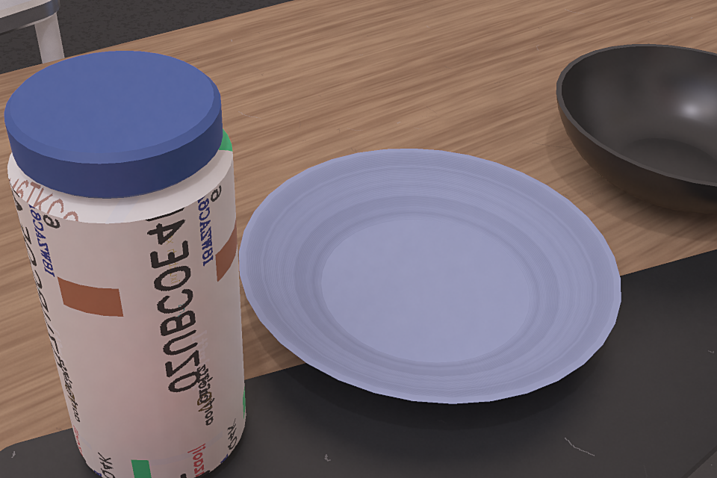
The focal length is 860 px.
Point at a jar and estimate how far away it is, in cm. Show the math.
Position in the image: (134, 257)
Opposite edges: (33, 272), (238, 258)
Apparent span = √((238 − 33)² + (272 − 258)²) = 205 px
Physical span ≈ 6.3 cm
Distance = focal length × physical span / apparent span = 860 × 6.3 / 205 = 26.4 cm
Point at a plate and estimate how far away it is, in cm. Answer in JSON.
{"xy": [429, 275], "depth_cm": 41.6}
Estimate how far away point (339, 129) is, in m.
0.520
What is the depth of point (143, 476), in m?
0.310
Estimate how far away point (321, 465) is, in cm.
33.4
